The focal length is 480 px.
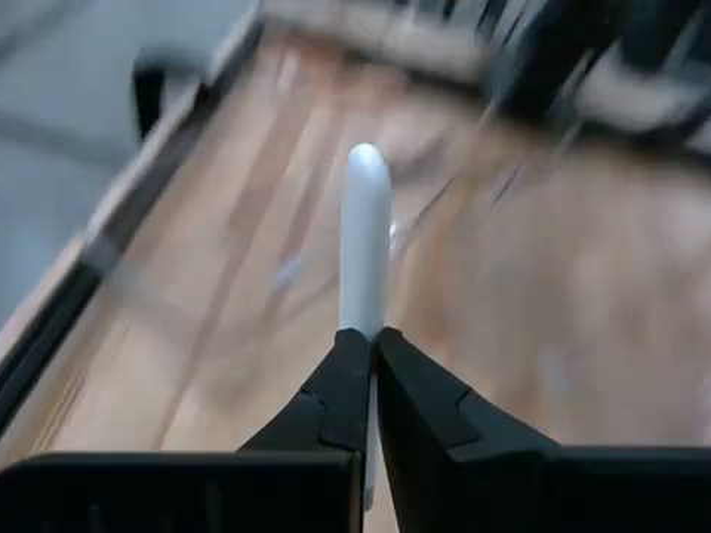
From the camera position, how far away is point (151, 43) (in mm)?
2158

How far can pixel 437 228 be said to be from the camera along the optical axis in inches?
19.18

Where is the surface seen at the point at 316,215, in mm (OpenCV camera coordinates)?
(-39, -49, 462)

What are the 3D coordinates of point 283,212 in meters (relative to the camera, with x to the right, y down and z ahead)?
(-0.069, -0.051, 0.455)

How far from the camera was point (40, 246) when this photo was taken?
1.399 metres

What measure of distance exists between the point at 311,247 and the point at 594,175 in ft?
1.266

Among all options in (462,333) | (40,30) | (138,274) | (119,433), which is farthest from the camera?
(40,30)

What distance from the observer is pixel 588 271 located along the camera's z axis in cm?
49.7

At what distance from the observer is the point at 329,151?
0.525 meters

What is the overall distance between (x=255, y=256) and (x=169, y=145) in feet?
0.509

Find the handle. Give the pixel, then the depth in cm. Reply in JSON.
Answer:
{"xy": [363, 302], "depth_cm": 10.5}

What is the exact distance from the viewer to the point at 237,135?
507 millimetres

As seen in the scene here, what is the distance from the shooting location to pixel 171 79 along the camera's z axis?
0.509m

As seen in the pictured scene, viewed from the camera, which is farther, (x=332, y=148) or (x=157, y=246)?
(x=332, y=148)

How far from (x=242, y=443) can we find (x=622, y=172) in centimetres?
56.7

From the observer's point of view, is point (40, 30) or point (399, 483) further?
point (40, 30)

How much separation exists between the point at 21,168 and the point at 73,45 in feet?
2.651

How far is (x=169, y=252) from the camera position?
39.7 cm

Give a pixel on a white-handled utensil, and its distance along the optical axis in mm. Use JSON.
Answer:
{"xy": [363, 222], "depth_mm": 102}
